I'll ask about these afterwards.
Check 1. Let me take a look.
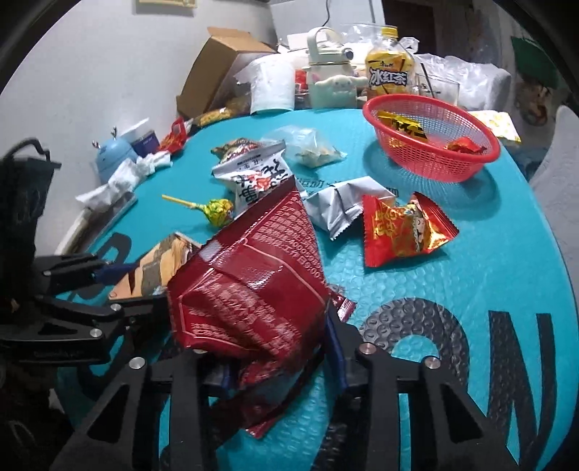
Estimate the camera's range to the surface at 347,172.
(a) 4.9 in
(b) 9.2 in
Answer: (b) 9.2 in
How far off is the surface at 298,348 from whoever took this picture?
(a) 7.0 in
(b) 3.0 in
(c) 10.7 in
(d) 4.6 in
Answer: (b) 3.0 in
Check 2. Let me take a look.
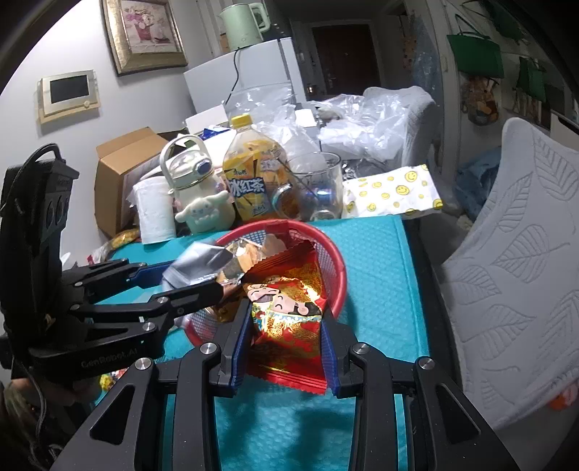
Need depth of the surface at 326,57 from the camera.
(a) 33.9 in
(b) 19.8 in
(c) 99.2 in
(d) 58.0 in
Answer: (c) 99.2 in
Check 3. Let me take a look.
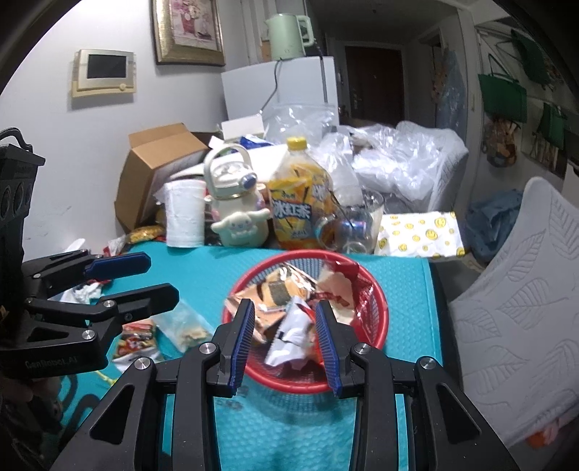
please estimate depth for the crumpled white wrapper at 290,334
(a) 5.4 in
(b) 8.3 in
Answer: (b) 8.3 in
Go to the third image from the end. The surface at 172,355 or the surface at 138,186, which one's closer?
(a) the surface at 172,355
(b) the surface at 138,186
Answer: (a) the surface at 172,355
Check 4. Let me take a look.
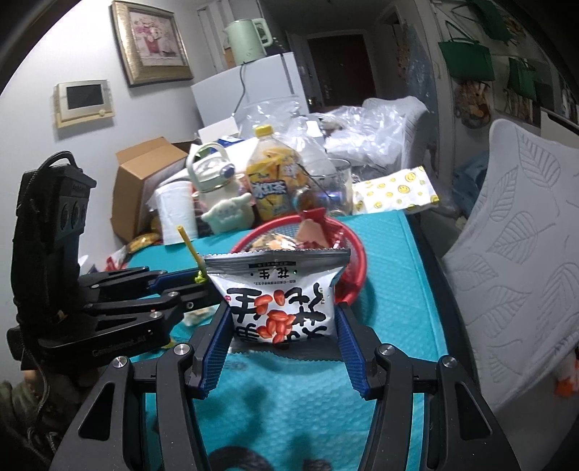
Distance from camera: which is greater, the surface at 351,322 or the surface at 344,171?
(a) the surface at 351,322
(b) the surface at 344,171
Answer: (b) the surface at 344,171
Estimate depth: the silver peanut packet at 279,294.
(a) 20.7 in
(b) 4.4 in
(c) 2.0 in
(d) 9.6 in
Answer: (b) 4.4 in
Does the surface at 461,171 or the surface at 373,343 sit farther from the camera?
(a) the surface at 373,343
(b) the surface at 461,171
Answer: (b) the surface at 461,171
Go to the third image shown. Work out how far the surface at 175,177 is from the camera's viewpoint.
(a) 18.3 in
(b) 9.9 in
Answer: (a) 18.3 in
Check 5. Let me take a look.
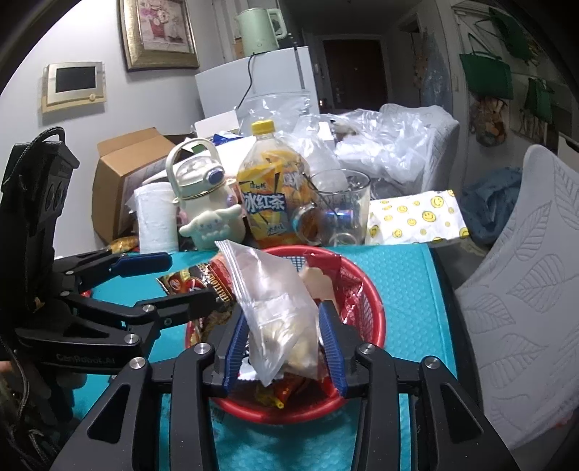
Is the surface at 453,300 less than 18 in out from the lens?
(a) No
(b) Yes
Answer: (b) Yes
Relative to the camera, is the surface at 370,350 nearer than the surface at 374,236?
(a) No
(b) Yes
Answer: (b) Yes
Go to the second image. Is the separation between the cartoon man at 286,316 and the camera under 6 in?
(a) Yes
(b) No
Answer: (a) Yes
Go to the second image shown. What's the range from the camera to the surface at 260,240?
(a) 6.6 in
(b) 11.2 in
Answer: (b) 11.2 in
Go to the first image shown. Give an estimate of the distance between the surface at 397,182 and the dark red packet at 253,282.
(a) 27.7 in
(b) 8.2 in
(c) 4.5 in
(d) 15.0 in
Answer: (b) 8.2 in
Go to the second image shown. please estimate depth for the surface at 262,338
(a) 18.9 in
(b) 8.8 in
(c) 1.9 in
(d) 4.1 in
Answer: (d) 4.1 in
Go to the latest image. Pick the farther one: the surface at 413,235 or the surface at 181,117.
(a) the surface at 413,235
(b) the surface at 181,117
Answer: (b) the surface at 181,117
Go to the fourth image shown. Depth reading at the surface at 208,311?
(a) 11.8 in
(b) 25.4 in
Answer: (a) 11.8 in
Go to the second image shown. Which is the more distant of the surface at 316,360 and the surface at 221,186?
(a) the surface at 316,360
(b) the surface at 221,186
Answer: (b) the surface at 221,186
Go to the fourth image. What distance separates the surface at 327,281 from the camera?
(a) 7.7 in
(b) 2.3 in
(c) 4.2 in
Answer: (c) 4.2 in
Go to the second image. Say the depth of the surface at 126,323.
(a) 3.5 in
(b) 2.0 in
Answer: (a) 3.5 in
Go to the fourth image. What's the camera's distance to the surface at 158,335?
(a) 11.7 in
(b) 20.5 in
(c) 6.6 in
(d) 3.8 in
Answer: (d) 3.8 in
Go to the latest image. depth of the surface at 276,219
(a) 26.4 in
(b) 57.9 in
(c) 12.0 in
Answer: (c) 12.0 in
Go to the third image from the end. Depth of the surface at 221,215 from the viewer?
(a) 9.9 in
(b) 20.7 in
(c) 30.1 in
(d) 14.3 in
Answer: (d) 14.3 in
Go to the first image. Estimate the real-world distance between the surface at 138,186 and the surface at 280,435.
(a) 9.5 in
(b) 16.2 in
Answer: (b) 16.2 in
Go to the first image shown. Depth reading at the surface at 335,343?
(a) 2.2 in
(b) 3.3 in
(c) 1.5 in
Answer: (b) 3.3 in
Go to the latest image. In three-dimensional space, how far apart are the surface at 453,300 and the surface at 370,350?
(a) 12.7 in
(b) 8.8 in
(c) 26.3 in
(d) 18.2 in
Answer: (b) 8.8 in
